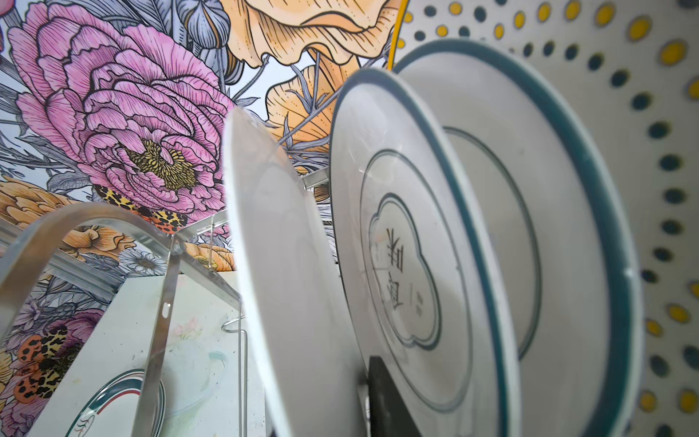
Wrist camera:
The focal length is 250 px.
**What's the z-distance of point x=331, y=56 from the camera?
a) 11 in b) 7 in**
a

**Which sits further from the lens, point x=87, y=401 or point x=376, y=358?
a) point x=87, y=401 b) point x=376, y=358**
a

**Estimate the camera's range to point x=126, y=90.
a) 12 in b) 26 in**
a

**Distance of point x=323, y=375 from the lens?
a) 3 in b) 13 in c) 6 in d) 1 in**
a

